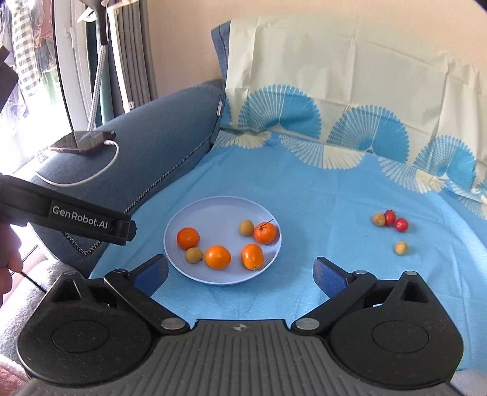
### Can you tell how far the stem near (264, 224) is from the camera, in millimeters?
389 mm

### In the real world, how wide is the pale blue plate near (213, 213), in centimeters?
19.9 cm

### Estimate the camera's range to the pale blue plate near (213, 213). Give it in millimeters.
439 mm

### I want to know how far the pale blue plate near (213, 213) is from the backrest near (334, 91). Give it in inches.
19.6 in

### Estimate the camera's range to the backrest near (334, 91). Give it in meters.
0.573 m

